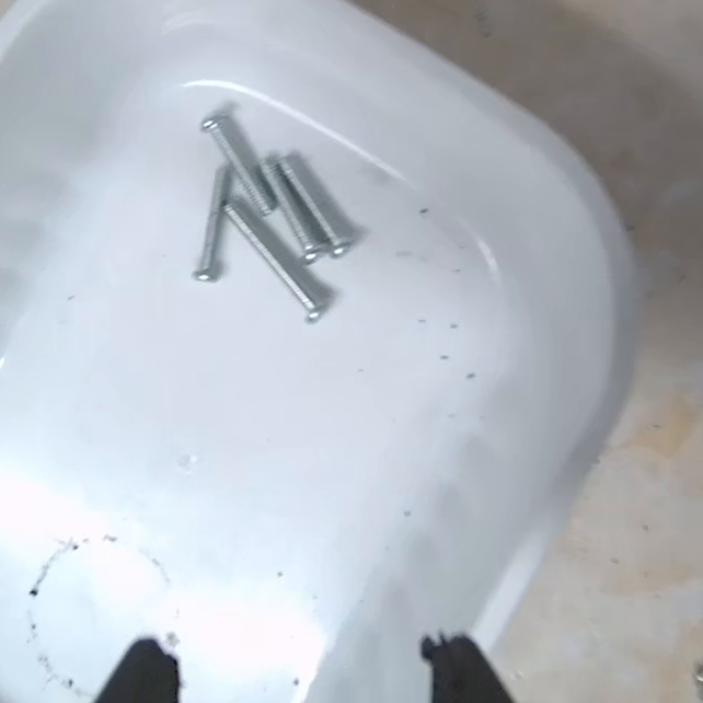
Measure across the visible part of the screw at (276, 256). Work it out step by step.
Physical size ≈ 4.4 cm
Opposite edges: (231, 198), (322, 315)
Size in the image = √((322 - 231)² + (315 - 198)²) = 148 px
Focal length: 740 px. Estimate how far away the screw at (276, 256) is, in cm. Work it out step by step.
Depth = focal length × physical size / size in the image = 740 × 4.4 / 148 = 22.0 cm
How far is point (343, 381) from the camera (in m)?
0.226
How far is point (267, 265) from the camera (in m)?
0.228
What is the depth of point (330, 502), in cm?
22.6
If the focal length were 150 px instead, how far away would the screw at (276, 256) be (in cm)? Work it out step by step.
Depth = focal length × physical size / size in the image = 150 × 4.4 / 148 = 4.5 cm
